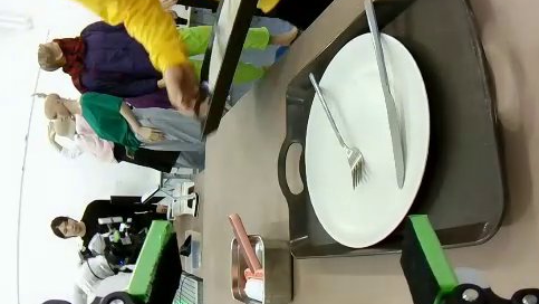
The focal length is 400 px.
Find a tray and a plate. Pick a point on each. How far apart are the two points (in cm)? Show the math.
Tray: pixel (424, 9), depth ≈ 42.6 cm
Plate: pixel (359, 216), depth ≈ 46.8 cm
Difference in the image plane ≈ 24.7 cm
Depth difference = 46.8 − 42.6 = 4.2 cm
Straight-line distance = √(difference in the image plane² + depth difference²) = √(24.7² + 4.2²) = 25.1 cm
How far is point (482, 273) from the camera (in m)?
0.313
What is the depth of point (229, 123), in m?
1.090
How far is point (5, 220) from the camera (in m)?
3.351
